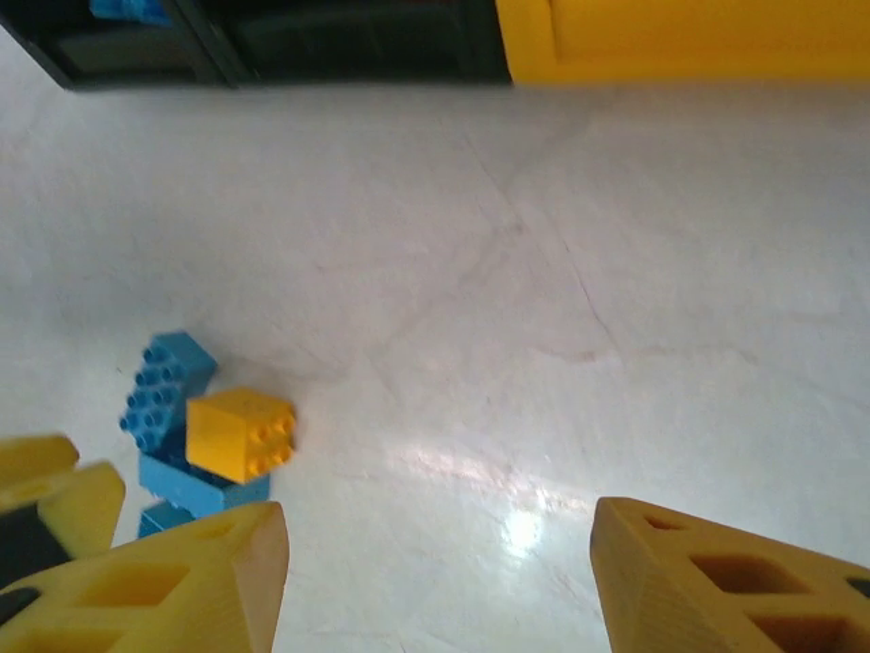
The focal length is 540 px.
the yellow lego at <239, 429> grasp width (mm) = 49
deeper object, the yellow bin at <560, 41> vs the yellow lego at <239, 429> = yellow lego
